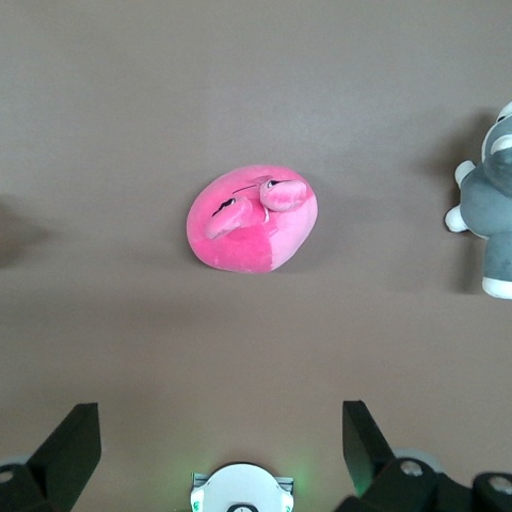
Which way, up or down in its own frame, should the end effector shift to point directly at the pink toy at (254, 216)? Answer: up
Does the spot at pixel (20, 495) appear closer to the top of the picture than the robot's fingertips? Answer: no
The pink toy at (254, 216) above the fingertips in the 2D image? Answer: yes
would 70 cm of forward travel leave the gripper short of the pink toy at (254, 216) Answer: no
